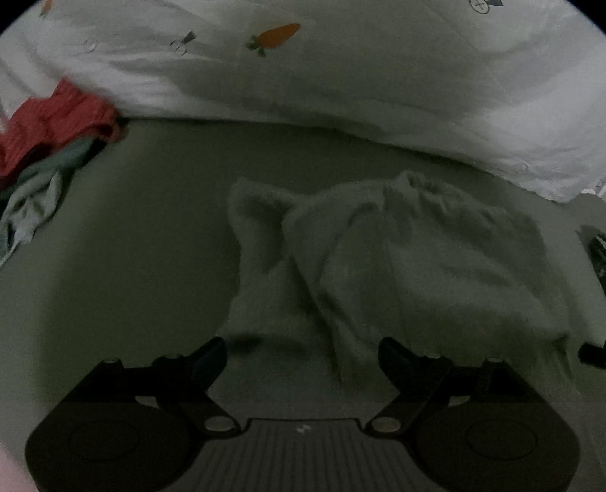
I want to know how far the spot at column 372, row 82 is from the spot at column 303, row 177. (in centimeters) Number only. 17.6
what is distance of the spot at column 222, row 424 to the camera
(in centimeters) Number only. 5.9
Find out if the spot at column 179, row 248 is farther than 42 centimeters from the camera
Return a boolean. false
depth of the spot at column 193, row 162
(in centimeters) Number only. 29.6
